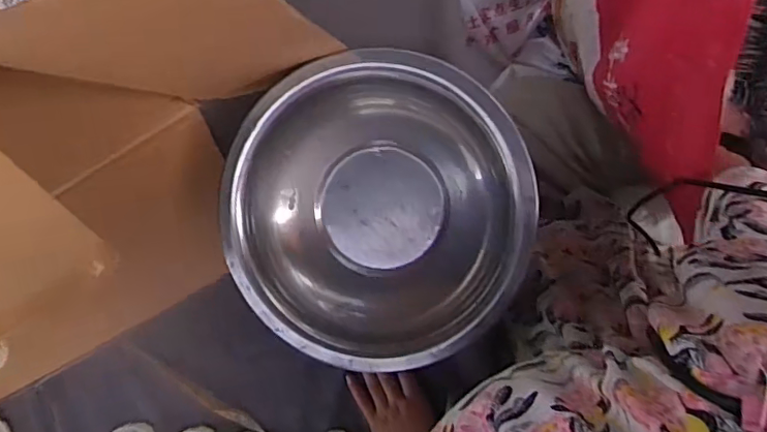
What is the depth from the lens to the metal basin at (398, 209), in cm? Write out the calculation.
Edges: (381, 47), (381, 372)
Actual size across the line of sight ≈ 31.7 cm
Size in the image = 372 − 47 = 325 px
Focal length ≈ 590 px
Distance from the camera = focal length × actual size ÷ size in the image = 590 × 31.7 ÷ 325 = 57.5 cm
